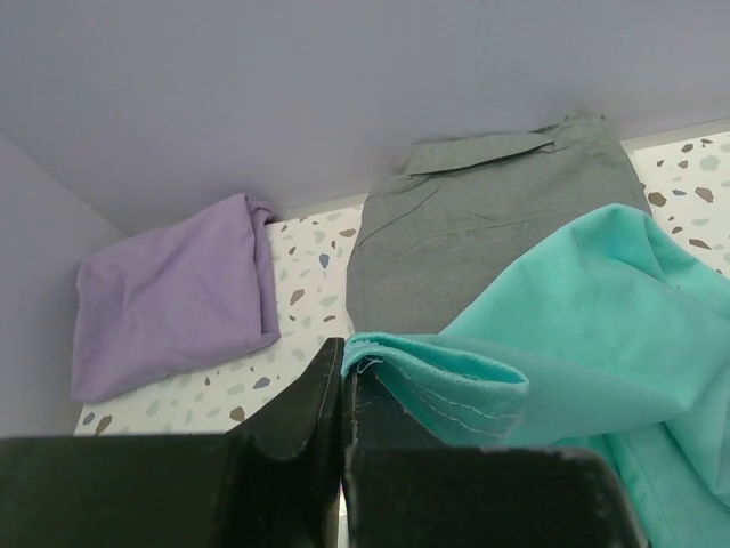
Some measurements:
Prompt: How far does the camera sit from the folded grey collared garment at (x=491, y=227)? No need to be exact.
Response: About 18 inches

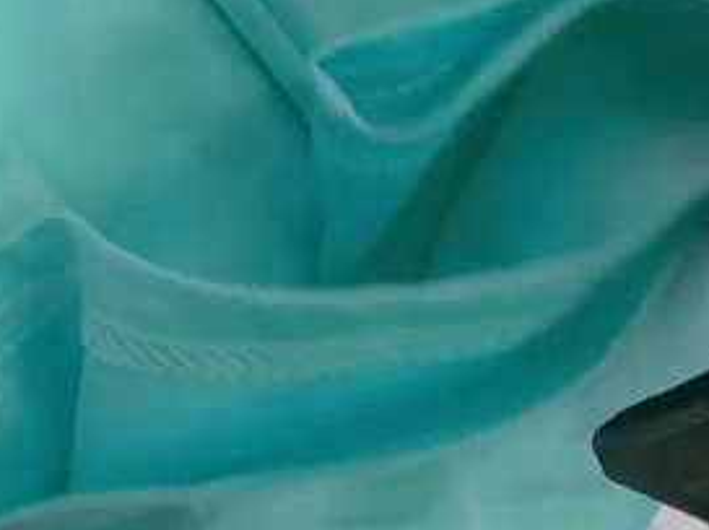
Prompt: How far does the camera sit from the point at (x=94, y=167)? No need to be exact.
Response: About 7 inches

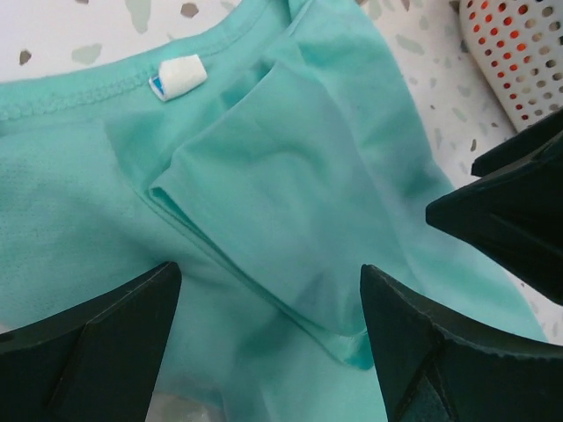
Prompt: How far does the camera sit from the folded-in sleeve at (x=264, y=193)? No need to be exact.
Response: About 7 inches

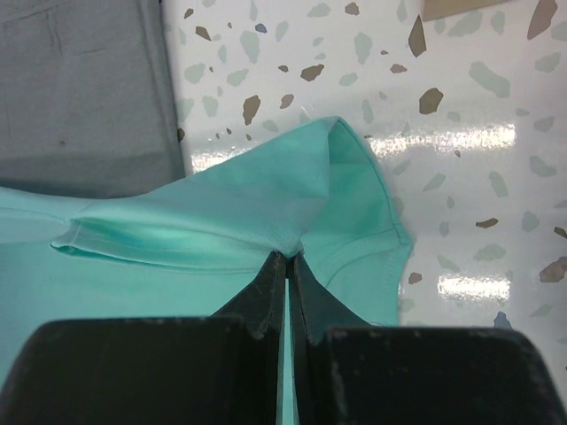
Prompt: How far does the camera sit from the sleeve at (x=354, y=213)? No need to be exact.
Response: About 11 inches

